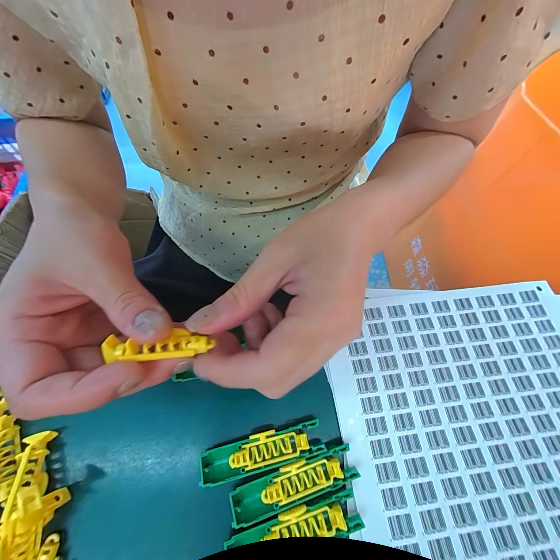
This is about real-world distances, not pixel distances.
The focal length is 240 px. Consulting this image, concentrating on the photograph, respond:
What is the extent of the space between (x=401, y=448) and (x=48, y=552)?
21.4 centimetres

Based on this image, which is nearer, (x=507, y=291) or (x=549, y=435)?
(x=549, y=435)

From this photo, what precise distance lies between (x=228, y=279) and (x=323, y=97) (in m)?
0.265

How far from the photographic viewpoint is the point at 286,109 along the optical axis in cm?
16.1

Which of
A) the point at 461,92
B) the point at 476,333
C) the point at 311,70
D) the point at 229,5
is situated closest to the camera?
the point at 229,5

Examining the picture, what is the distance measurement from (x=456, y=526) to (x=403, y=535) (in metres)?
0.034

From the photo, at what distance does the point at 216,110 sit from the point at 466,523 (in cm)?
30.9

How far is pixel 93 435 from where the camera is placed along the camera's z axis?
6.26 inches

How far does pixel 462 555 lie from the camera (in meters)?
0.140

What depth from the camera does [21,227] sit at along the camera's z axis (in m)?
0.580

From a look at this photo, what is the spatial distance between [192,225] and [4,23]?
0.194 m

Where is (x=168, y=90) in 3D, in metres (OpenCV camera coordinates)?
(-0.072, -0.122, 0.156)

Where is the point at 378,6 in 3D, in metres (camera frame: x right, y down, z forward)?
(0.049, -0.136, 0.120)

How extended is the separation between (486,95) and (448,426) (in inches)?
9.06

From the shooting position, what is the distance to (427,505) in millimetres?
150

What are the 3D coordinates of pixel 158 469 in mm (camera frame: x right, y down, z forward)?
(-78, 121, 155)

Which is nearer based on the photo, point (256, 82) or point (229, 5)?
point (229, 5)

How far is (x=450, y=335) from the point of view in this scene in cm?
19.6

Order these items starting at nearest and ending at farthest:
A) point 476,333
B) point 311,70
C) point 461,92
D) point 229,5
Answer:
point 229,5 < point 311,70 < point 461,92 < point 476,333

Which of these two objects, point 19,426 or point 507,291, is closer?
point 19,426

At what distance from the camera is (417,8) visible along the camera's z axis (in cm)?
12.1

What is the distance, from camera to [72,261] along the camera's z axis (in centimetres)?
12.0

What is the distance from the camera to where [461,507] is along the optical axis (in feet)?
0.493
